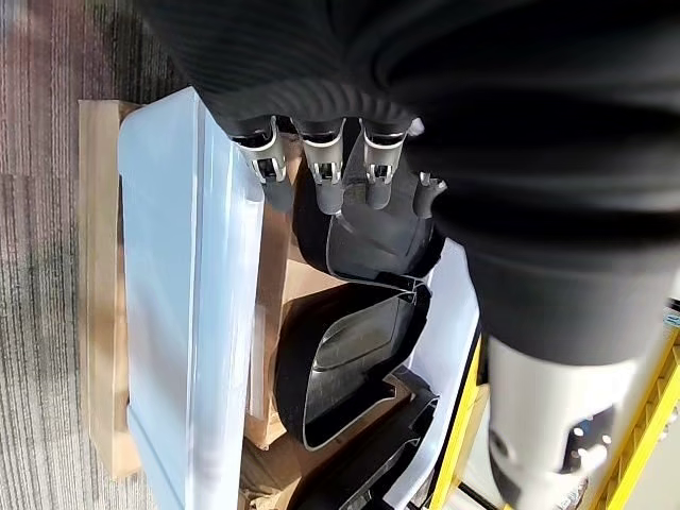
(1) Tell me how far into the scene point 222,251 sits, measured from the camera. No need to be exact.
Solution: Approx. 0.16 m
(2) Point 573,81 and point 57,300: which is further from the camera?
Solution: Point 57,300
(3) Determine the distance from point 73,44 to point 663,170. No need to be exact.
Solution: Approx. 0.64 m
